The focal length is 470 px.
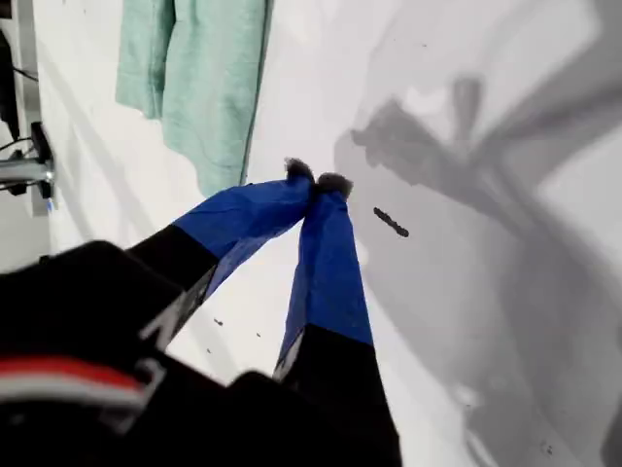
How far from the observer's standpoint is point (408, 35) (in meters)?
0.146

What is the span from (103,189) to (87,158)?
0.048 m

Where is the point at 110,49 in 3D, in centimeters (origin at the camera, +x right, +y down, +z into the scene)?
(-15.0, -14.0, 36.5)

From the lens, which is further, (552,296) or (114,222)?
(114,222)

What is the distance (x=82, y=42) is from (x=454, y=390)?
41.9 centimetres

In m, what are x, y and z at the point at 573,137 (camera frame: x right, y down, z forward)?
(0.064, -0.023, 0.117)

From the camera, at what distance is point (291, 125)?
0.202 metres

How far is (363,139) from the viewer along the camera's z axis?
0.560 ft

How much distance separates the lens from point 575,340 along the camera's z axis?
5.04 inches

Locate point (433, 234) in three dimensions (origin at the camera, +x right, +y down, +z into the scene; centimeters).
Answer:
(4.1, 0.0, 15.6)

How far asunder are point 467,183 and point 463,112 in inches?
0.81

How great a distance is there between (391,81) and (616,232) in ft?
0.260

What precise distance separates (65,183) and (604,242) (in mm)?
644

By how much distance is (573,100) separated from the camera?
115 millimetres

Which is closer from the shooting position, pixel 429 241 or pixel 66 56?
pixel 429 241

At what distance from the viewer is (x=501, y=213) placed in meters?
0.136

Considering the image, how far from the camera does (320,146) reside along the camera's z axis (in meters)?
0.190

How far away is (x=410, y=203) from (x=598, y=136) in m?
0.060

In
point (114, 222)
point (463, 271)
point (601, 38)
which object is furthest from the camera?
point (114, 222)

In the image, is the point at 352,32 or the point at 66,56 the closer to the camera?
the point at 352,32

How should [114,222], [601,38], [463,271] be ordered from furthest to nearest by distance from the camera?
1. [114,222]
2. [463,271]
3. [601,38]

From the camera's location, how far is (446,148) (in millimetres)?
145

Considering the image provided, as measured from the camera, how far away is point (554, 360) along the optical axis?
0.440 feet
